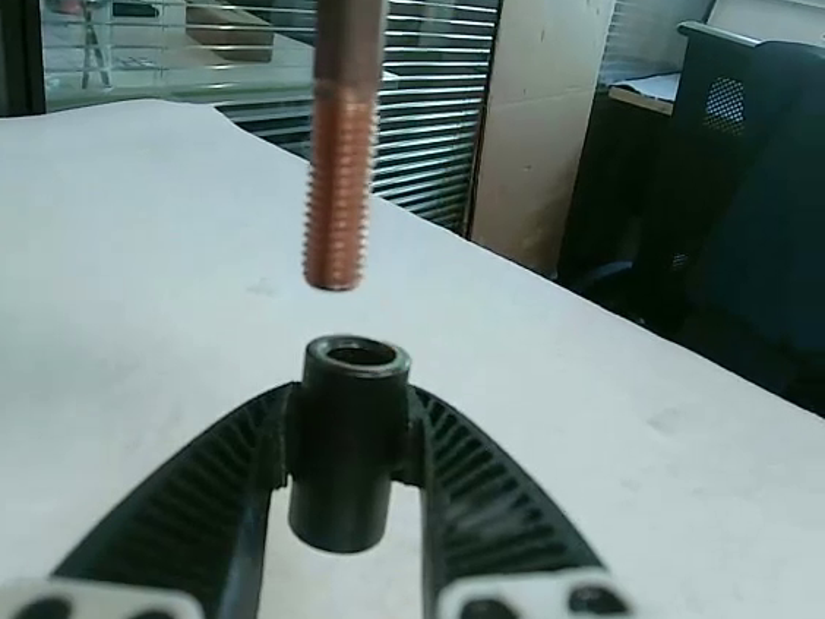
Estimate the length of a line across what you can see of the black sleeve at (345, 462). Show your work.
Actual size ≈ 4.3 cm
Edge pixels: (337, 552), (357, 336)
Size in pixels = √((357 − 337)² + (552 − 336)²) = 217 px
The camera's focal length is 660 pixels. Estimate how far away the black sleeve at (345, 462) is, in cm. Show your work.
Distance from the camera = focal length × actual size / size in pixels = 660 × 4.3 / 217 = 13.1 cm
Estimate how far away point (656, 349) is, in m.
0.463
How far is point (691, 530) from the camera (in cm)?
31.1
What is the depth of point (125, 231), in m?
0.464
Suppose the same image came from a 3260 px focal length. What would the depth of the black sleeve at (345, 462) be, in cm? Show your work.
Distance from the camera = focal length × actual size / size in pixels = 3260 × 4.3 / 217 = 64.6 cm
